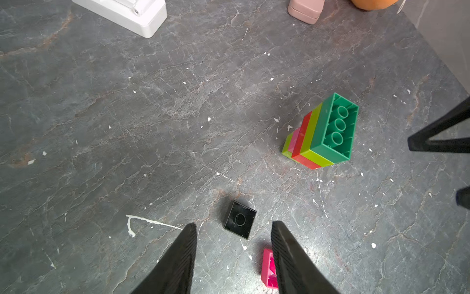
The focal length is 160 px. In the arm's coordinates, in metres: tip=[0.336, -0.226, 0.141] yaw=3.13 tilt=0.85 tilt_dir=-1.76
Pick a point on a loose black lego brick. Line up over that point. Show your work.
Loose black lego brick: at (239, 220)
Where the gripper would land: (215, 219)
Gap right in the picture: about 0.027 m
Gap up in the picture: about 0.000 m
Picture right, in the arm's axes = (cos(yaw), sin(yaw)) = (cos(3.13), sin(3.13)) = (-1.000, 0.012)
Picture up, in the arm's axes = (-sin(yaw), cos(yaw)) = (-0.012, -1.000)
Move = gap right * picture right + gap up * picture up = 0.027 * (-1.000, 0.012) + 0.000 * (-0.012, -1.000) = (-0.027, 0.000) m
New position = tip + move = (0.336, -0.226) + (-0.027, 0.000) = (0.309, -0.226) m
Distance to move = sqrt((-0.027)^2 + 0.000^2) = 0.027 m
Lined up before the move (within 0.02 m)? 0.027 >= 0.02, so no
